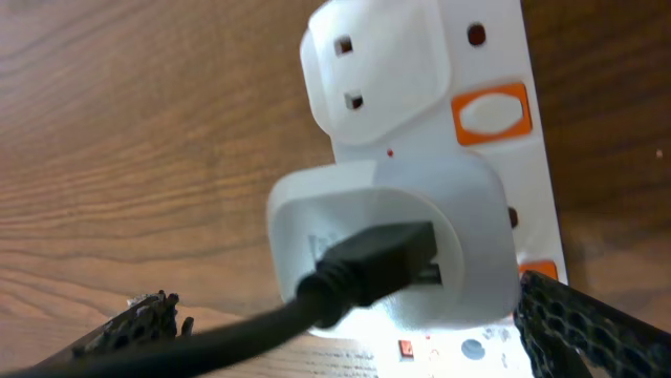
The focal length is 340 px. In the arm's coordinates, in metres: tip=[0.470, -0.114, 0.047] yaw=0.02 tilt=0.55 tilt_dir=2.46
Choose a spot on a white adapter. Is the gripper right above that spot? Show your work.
White adapter: pixel (333, 200)
Where the gripper would land: (331, 312)
Offset right in the image ≈ 0.003 m
Offset up in the image ≈ 0.033 m
Image right, in the arm's axes = (cos(yaw), sin(yaw)) = (cos(0.02), sin(0.02)) = (1.000, 0.020)
Image up, in the arm's axes = (-sin(yaw), cos(yaw)) = (-0.020, 1.000)
Move = offset right × image right + offset up × image up = 0.003 × (1.000, 0.020) + 0.033 × (-0.020, 1.000) = (0.002, 0.033) m
New position = tip + move = (0.470, -0.114) + (0.002, 0.033) = (0.472, -0.081) m
Distance to move = √(0.002² + 0.033²) = 0.033 m
Lined up (within 0.02 m)? 0.033 ≥ 0.02, so no
